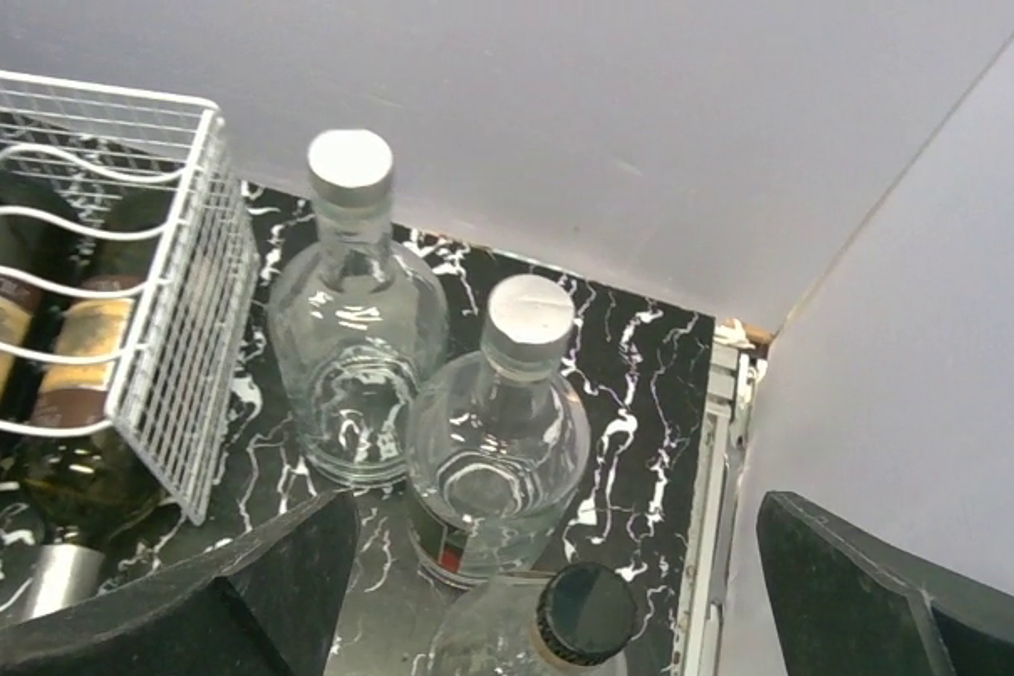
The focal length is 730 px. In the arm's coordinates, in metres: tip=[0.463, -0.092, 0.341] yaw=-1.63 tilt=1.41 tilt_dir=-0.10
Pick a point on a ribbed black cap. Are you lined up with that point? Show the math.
Ribbed black cap: pixel (587, 613)
Spot straight below the gripper: (477, 662)
Gap right in the image ≈ 0.022 m
Gap up in the image ≈ -0.005 m (measured parallel to the ground, though from here the point appears above the landing spot)
Image right, in the arm's axes = (cos(yaw), sin(yaw)) = (cos(-1.63), sin(-1.63)) = (-0.059, -0.998)
Image up, in the arm's axes = (-sin(yaw), cos(yaw)) = (0.998, -0.059)
Move = gap right · image right + gap up · image up = 0.022 · (-0.059, -0.998) + (-0.005) · (0.998, -0.059) = (-0.006, -0.022) m
Goal = tip + move = (0.463, -0.092) + (-0.006, -0.022) = (0.457, -0.114) m
Length of the move = √((-0.006)² + (-0.022)²) = 0.023 m
Lined up (within 0.02 m)? 0.023 ≥ 0.02, so no
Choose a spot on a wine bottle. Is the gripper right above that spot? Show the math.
Wine bottle: pixel (87, 485)
Spot straight below the gripper: (477, 662)
Gap right in the image ≈ -0.199 m
Gap up in the image ≈ 0.101 m
Image right, in the arm's axes = (cos(yaw), sin(yaw)) = (cos(-1.63), sin(-1.63)) = (-0.059, -0.998)
Image up, in the arm's axes = (-sin(yaw), cos(yaw)) = (0.998, -0.059)
Move = gap right · image right + gap up · image up = -0.199 · (-0.059, -0.998) + 0.101 · (0.998, -0.059) = (0.113, 0.193) m
Goal = tip + move = (0.463, -0.092) + (0.113, 0.193) = (0.576, 0.101) m
Length of the move = √(0.113² + 0.193²) = 0.224 m
Lined up (within 0.02 m)? 0.224 ≥ 0.02, so no
